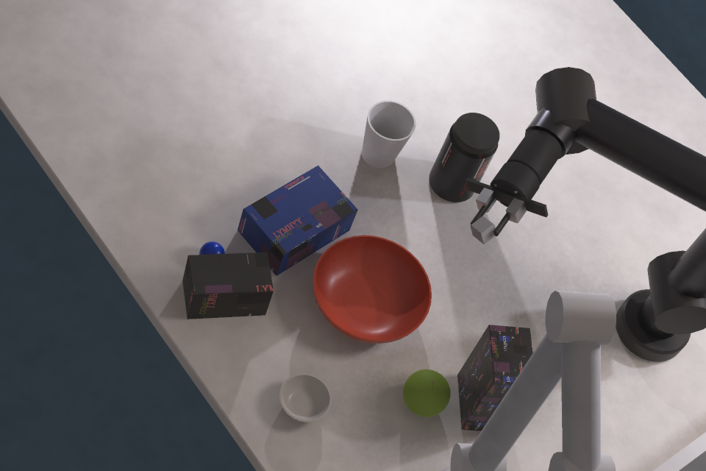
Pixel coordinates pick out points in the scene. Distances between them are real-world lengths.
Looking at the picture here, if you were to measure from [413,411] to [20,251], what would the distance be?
1.380 m

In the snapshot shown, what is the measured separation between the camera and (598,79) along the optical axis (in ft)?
8.264

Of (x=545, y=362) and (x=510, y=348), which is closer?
(x=545, y=362)

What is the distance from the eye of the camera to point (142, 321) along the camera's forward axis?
10.115 feet

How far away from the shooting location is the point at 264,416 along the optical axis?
6.621ft

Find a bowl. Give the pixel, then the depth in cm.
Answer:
(371, 289), 216.9 cm

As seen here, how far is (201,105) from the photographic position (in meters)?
2.293

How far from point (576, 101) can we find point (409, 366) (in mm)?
478

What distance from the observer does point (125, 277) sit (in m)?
2.097

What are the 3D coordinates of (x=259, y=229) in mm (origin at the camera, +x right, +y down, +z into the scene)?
(-144, -10, 2114)

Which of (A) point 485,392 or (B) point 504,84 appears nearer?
(A) point 485,392

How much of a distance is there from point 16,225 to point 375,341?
4.452 ft

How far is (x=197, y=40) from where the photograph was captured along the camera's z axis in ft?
7.758

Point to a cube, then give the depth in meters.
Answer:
[483,229], 1.976 meters

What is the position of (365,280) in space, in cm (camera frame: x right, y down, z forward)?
(2.0, 7.2, 217.5)

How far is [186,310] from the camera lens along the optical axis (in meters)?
2.080

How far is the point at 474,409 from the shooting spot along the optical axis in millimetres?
2019

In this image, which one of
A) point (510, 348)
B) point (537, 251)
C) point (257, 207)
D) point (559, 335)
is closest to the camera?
point (559, 335)

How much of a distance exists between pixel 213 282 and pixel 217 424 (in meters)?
1.026
